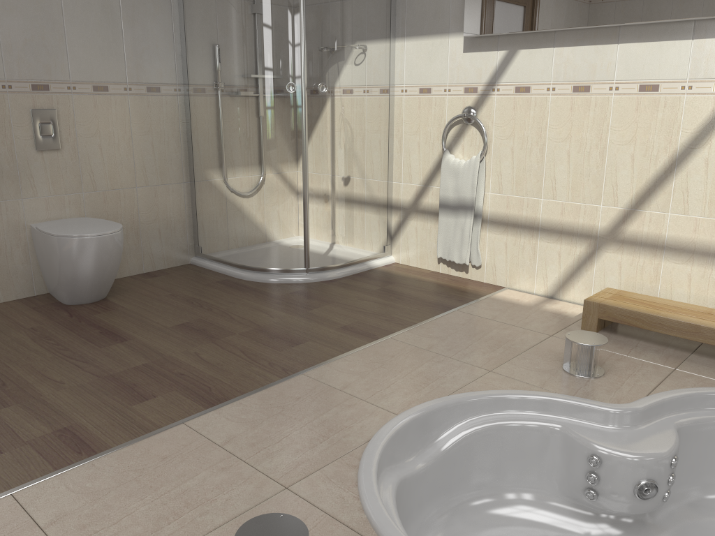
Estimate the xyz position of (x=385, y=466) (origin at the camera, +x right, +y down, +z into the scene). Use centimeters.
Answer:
(8, 58, 181)

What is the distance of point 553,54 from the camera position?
295 cm

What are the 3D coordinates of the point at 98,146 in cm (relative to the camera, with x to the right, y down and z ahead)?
(-138, -64, 329)

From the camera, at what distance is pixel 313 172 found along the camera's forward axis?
335 cm

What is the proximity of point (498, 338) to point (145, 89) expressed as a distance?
2.33m

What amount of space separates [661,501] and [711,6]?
73.3 inches

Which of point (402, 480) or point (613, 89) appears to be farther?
point (613, 89)

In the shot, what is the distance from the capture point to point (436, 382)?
223cm

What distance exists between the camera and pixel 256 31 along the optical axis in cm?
315

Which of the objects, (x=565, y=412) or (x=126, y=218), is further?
(x=126, y=218)

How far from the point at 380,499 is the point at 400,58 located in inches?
106

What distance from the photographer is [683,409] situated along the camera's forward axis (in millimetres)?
2111

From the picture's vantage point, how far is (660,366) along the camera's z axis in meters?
2.36

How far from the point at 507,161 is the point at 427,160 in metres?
0.51

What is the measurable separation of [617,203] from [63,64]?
278 centimetres

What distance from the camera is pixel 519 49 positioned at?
3.07 m

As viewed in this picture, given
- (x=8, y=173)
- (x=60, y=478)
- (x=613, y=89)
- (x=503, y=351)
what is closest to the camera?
(x=60, y=478)

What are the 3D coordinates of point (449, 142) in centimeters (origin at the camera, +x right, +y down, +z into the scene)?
(51, -70, 345)

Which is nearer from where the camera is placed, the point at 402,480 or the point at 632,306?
the point at 402,480

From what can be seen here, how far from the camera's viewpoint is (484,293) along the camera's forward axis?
326cm

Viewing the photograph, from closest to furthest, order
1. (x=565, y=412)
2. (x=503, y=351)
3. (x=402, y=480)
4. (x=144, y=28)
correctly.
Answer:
(x=402, y=480), (x=565, y=412), (x=503, y=351), (x=144, y=28)

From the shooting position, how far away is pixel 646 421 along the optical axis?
2.04 meters

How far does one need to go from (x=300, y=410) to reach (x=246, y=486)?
43 cm
